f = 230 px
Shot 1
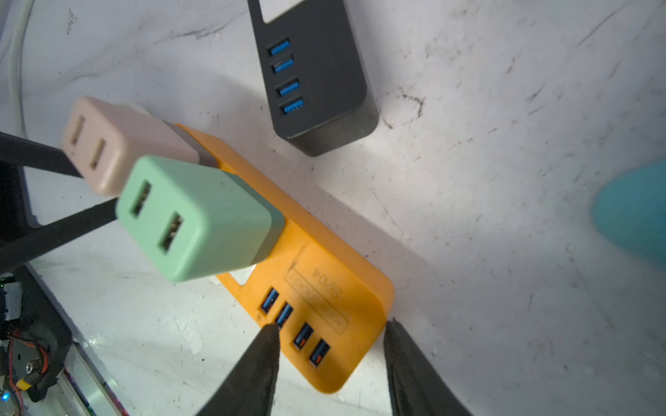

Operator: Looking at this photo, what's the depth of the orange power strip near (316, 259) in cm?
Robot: around 10.4 cm
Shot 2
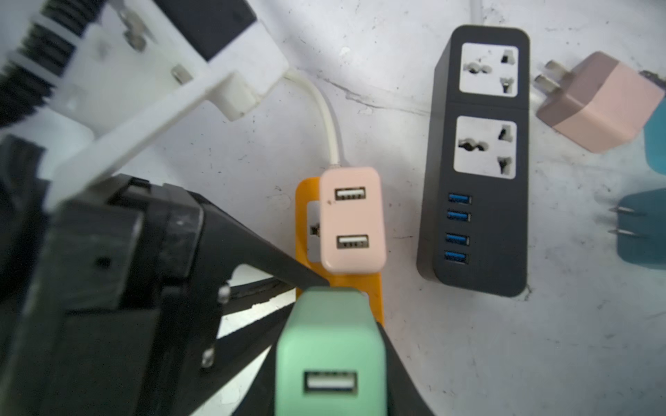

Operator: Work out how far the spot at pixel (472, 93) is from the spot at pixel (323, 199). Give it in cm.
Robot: around 12.2 cm
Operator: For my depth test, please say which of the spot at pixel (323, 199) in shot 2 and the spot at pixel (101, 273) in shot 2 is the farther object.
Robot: the spot at pixel (323, 199) in shot 2
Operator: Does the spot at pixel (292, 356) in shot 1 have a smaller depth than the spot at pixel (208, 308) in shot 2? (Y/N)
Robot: N
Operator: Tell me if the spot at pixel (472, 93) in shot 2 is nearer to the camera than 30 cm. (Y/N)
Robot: Y
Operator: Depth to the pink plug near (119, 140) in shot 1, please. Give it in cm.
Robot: around 8.6 cm
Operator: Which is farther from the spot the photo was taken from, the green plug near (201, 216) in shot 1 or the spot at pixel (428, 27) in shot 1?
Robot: the spot at pixel (428, 27) in shot 1
